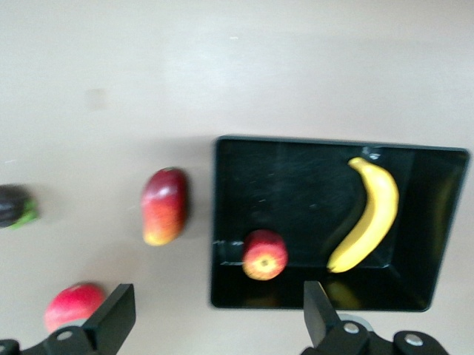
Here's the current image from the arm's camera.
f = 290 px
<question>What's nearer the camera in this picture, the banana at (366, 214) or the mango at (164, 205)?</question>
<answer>the mango</answer>
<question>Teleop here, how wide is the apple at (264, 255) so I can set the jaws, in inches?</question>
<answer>2.6 inches</answer>
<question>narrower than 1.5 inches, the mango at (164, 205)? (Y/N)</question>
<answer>N</answer>
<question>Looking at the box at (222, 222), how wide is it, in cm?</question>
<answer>34.0 centimeters</answer>
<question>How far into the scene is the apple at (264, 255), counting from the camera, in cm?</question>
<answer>42.4 centimeters</answer>
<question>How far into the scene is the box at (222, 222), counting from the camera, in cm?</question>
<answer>47.2 centimeters</answer>
